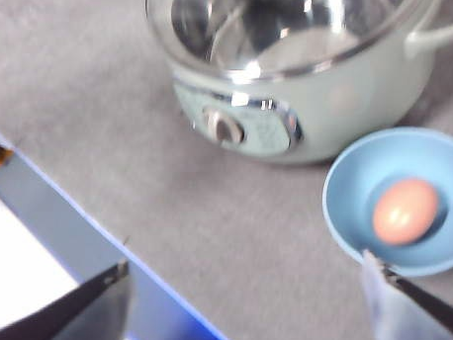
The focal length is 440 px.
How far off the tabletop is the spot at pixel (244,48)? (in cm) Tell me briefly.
Its height is 3.4 centimetres.
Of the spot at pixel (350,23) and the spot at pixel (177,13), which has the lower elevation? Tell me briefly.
The spot at pixel (350,23) is lower.
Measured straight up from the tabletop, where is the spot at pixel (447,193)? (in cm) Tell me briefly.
It's 1.7 centimetres up.
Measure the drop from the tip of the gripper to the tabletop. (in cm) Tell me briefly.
The tips are 24.6 centimetres up.
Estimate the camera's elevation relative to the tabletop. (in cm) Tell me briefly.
It's 37.2 centimetres up.
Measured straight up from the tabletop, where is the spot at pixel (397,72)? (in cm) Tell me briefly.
It's 9.1 centimetres up.
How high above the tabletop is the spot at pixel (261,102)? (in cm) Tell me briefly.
It's 11.3 centimetres up.
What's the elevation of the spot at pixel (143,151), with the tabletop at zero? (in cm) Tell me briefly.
Its height is 0.0 centimetres.
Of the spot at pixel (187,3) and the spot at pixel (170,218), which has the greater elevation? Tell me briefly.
The spot at pixel (187,3) is higher.
